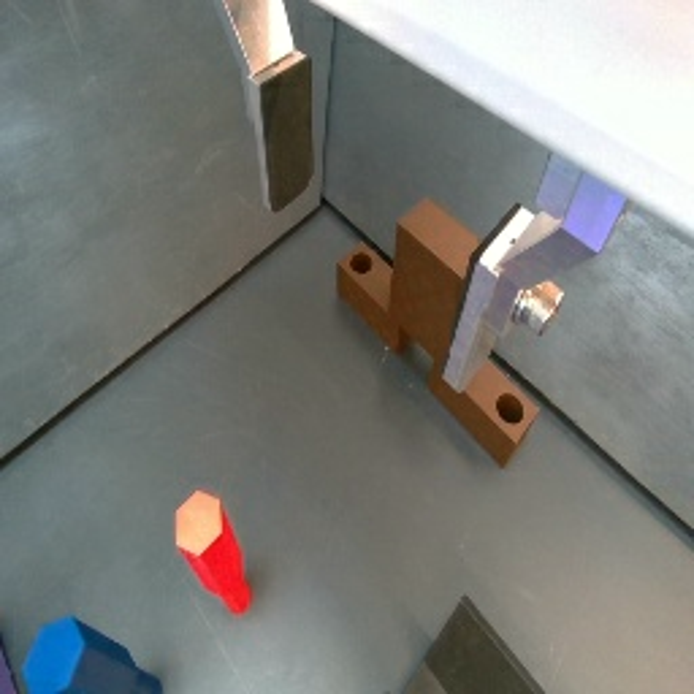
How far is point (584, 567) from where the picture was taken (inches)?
Somewhere near 11.0 in.
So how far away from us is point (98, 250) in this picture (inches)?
It's roughly 13.1 in from the lens.
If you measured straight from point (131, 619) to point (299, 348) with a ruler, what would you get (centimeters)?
It's about 18.8 cm.
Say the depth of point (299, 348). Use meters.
Looks like 0.363 m.
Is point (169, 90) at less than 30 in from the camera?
yes
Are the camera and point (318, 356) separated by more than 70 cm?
no
